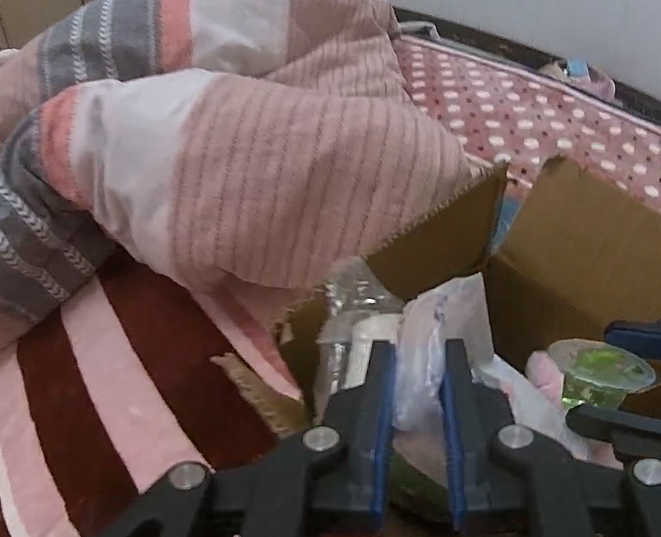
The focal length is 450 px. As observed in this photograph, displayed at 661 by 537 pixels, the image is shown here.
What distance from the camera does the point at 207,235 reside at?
31.1 centimetres

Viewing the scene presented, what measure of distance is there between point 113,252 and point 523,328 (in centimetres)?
42.1

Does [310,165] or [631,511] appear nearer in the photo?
[631,511]

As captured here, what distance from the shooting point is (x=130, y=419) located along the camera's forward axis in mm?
324

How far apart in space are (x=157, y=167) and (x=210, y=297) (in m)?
0.138

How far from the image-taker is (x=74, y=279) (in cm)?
43.0

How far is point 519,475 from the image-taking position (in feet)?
0.228

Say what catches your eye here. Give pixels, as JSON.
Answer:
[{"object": "striped bed", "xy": [58, 443]}]

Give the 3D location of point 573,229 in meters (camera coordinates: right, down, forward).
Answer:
(0.124, -0.019, 0.204)

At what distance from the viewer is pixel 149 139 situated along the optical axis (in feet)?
1.001

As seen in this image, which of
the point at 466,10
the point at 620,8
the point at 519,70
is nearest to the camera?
the point at 519,70

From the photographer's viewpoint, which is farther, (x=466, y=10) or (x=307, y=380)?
(x=466, y=10)

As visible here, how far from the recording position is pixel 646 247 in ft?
0.580

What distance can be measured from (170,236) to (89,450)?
0.195 meters

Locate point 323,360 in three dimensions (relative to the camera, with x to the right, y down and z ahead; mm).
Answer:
(-3, 30, 143)

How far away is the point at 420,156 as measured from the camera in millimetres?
311

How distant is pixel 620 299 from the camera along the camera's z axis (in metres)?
0.189

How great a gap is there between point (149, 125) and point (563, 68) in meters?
1.700
